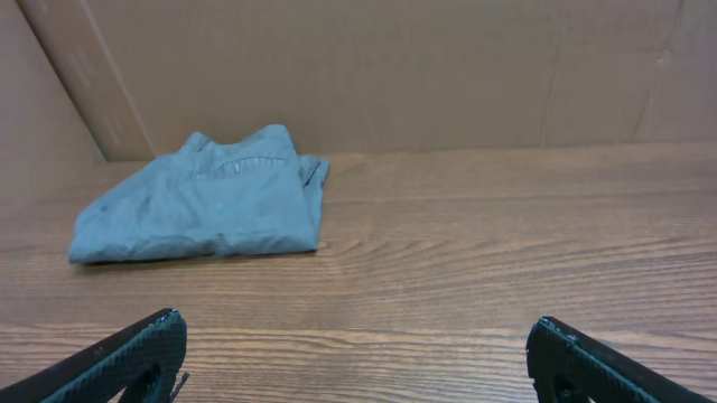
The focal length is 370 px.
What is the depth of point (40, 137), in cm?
56.0
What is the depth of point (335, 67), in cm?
53.7
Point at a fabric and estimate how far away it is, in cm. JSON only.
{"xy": [222, 200], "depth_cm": 43.7}
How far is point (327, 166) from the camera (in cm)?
55.4
